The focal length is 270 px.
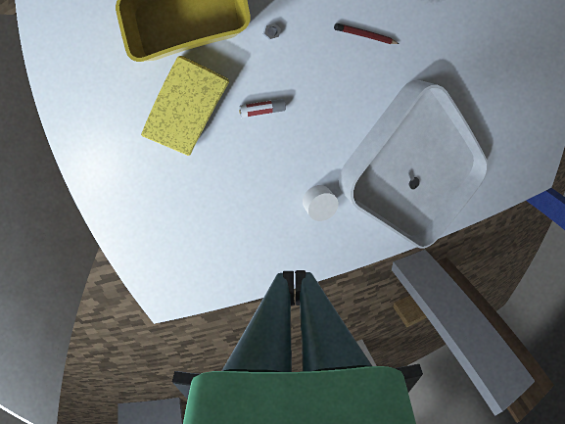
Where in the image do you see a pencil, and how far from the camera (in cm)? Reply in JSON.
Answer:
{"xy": [364, 33], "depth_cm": 26.3}

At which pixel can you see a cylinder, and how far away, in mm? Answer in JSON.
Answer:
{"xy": [320, 203], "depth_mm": 358}

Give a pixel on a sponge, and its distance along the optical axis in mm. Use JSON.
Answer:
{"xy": [184, 105], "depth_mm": 247}

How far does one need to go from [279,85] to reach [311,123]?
6.3cm

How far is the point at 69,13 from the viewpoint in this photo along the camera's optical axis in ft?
0.562

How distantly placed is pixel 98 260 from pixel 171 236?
4.256 ft

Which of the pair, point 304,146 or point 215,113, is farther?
point 304,146

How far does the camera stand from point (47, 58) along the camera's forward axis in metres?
0.188

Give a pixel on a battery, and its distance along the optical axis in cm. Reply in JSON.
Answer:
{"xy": [262, 108], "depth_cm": 28.2}

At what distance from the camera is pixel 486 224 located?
2120 millimetres

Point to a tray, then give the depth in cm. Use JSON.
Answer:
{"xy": [420, 152], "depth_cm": 38.2}

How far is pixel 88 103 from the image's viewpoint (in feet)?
0.766

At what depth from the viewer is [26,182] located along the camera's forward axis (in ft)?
1.289

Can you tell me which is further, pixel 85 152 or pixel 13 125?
pixel 13 125

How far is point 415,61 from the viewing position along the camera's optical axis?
0.991 feet

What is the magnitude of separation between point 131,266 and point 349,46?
418 millimetres

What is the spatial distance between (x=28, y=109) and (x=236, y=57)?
0.554m

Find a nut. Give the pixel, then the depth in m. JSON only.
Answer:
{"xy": [274, 26], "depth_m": 0.241}

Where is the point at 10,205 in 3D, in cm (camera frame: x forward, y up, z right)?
(33.3, 1.7, -51.4)

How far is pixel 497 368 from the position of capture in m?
1.058

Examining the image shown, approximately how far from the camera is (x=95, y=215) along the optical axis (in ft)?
0.996

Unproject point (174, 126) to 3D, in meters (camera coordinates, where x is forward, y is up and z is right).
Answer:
(0.256, 0.087, -0.110)

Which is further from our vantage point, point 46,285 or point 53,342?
point 46,285
